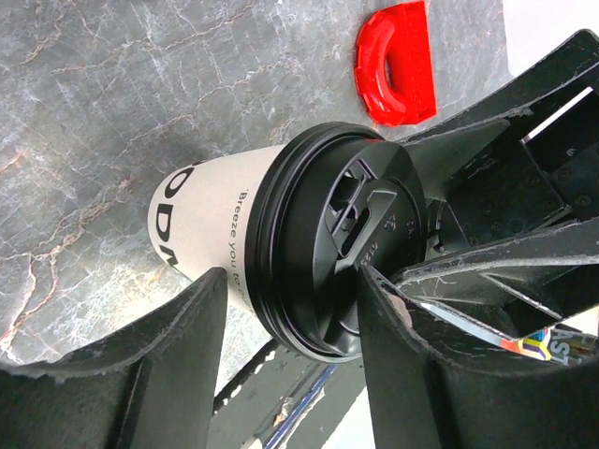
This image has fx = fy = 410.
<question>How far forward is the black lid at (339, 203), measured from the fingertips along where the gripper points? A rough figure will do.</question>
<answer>Approximately 1 centimeter</answer>
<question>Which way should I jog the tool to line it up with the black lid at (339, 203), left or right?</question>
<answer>Right</answer>
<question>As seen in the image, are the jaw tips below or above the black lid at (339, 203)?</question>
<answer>Below</answer>
